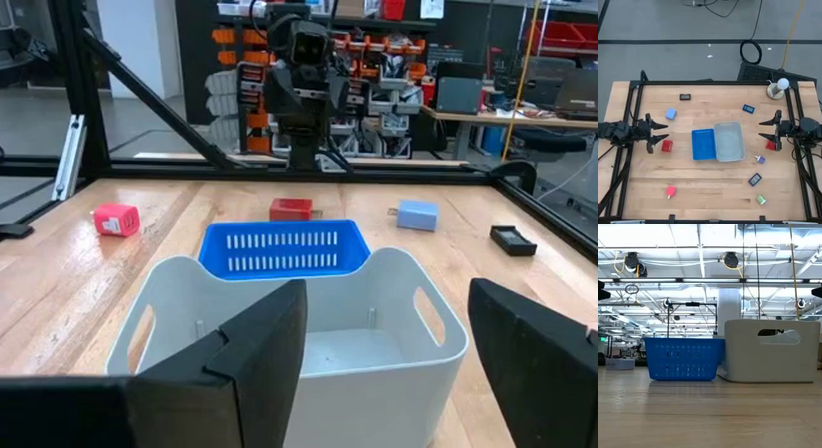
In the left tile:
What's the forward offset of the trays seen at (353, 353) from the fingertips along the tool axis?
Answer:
Approx. 17.1 cm
